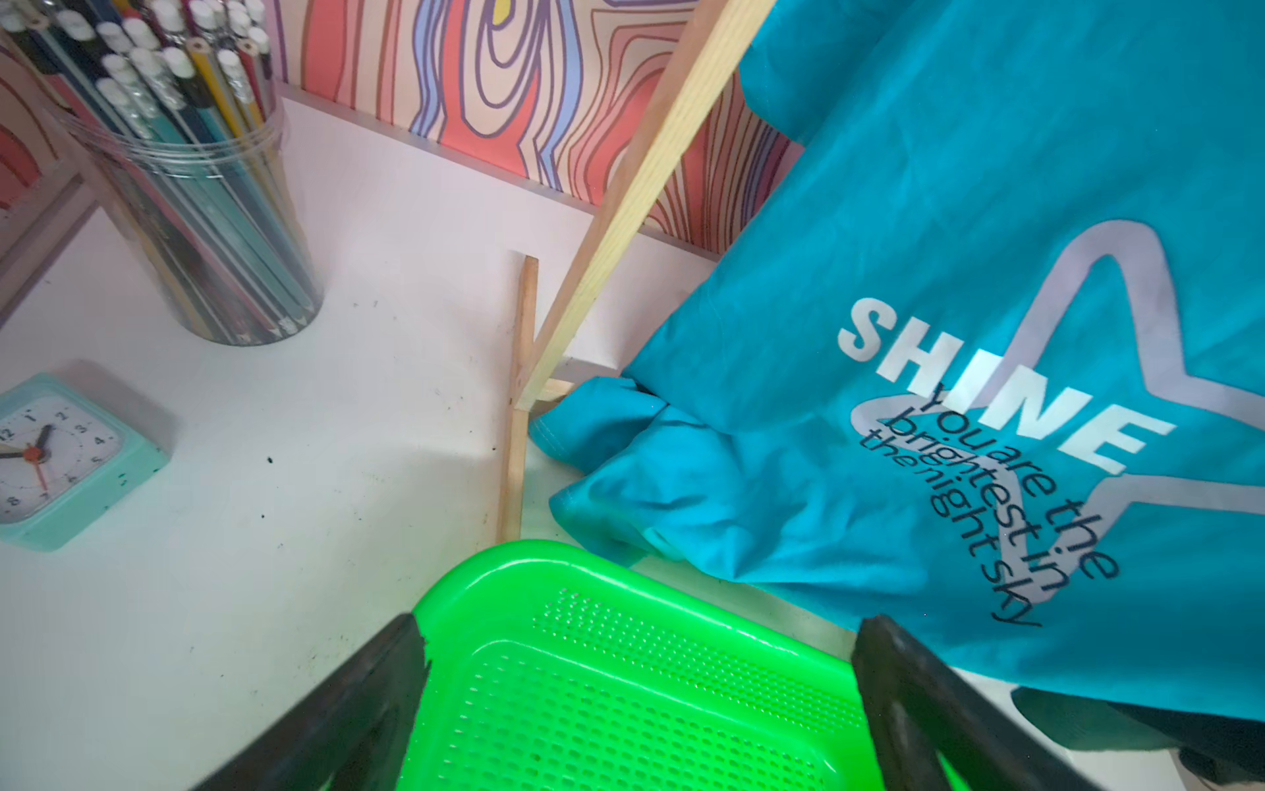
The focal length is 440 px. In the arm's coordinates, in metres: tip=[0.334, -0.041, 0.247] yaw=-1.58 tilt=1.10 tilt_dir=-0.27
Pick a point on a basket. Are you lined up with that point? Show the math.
Basket: pixel (599, 685)
Spot straight below the gripper: (467, 672)
Gap right in the image ≈ 0.086 m
Gap up in the image ≈ -0.006 m
Image right, in the arm's axes = (cos(yaw), sin(yaw)) = (cos(-1.58), sin(-1.58)) = (-0.009, -1.000)
Image up, in the arm's axes = (-sin(yaw), cos(yaw)) = (1.000, -0.009)
Move = gap right × image right + gap up × image up = 0.086 × (-0.009, -1.000) + (-0.006) × (1.000, -0.009) = (-0.007, -0.086) m
Goal = tip + move = (0.334, -0.041) + (-0.007, -0.086) = (0.327, -0.127) m
Distance to move = √((-0.007)² + (-0.086)²) = 0.086 m
Lined up (within 0.02 m)? 0.086 ≥ 0.02, so no
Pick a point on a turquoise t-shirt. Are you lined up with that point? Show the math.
Turquoise t-shirt: pixel (946, 426)
Spot straight below the gripper: (467, 672)
Gap right in the image ≈ 0.192 m
Gap up in the image ≈ 0.101 m
Image right, in the arm's axes = (cos(yaw), sin(yaw)) = (cos(-1.58), sin(-1.58)) = (-0.009, -1.000)
Image up, in the arm's axes = (-sin(yaw), cos(yaw)) = (1.000, -0.009)
Move = gap right × image right + gap up × image up = 0.192 × (-0.009, -1.000) + 0.101 × (1.000, -0.009) = (0.099, -0.193) m
Goal = tip + move = (0.334, -0.041) + (0.099, -0.193) = (0.433, -0.234) m
Distance to move = √(0.099² + (-0.193)²) = 0.217 m
Lined up (within 0.02 m)? 0.217 ≥ 0.02, so no
